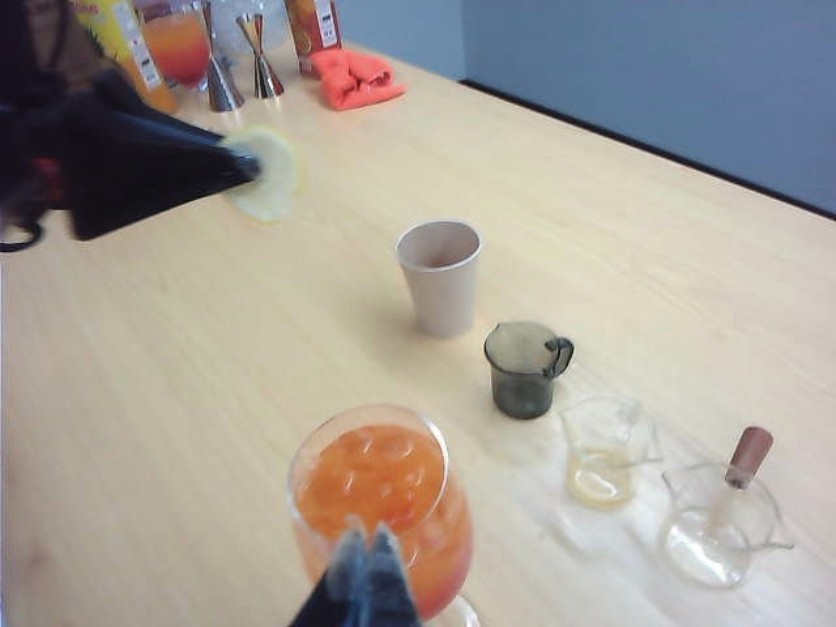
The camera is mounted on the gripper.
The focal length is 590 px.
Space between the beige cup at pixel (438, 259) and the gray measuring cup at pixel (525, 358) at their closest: 51 mm
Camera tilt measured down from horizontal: 43 deg
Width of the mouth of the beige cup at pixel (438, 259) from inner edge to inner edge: 66 mm
